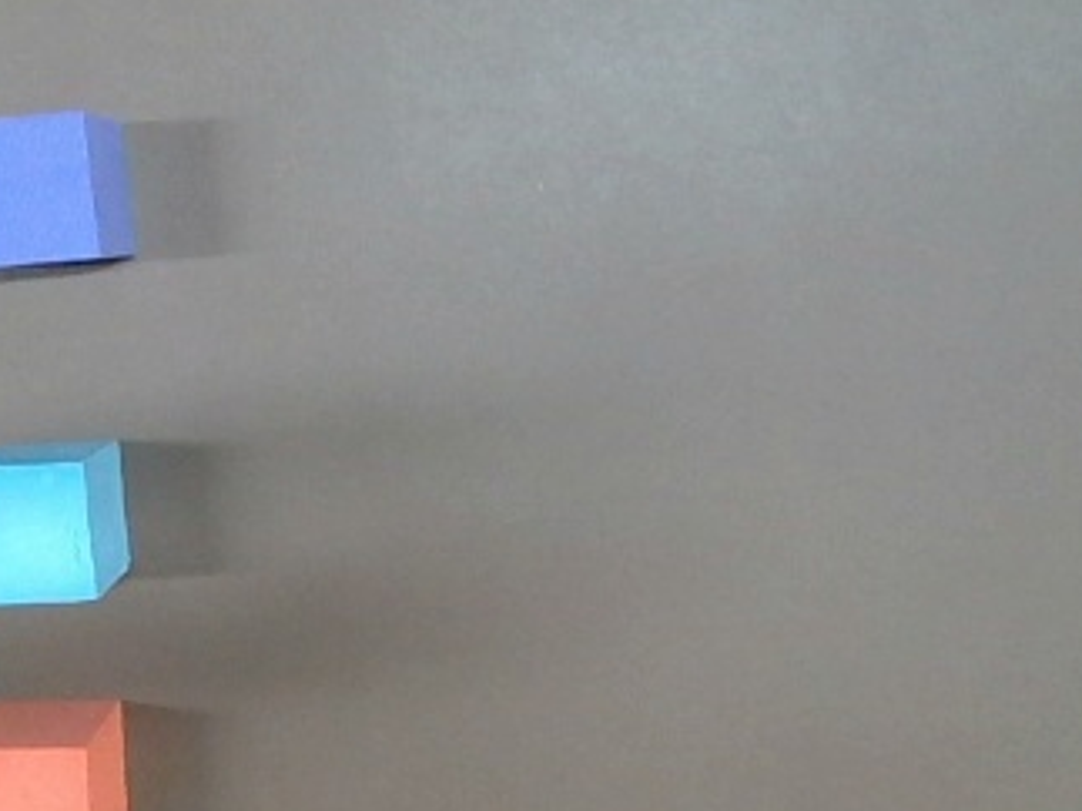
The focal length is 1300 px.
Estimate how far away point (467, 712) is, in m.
0.62
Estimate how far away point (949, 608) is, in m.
0.60
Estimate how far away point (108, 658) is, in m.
0.62
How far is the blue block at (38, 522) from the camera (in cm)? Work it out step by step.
Real span ≈ 6.4 cm
Edges: (34, 448), (44, 602)
Apparent span = √((44 - 34)² + (602 - 448)²) = 154 px
Distance = focal length × real span / apparent span = 1300 × 6.4 / 154 = 54.0 cm
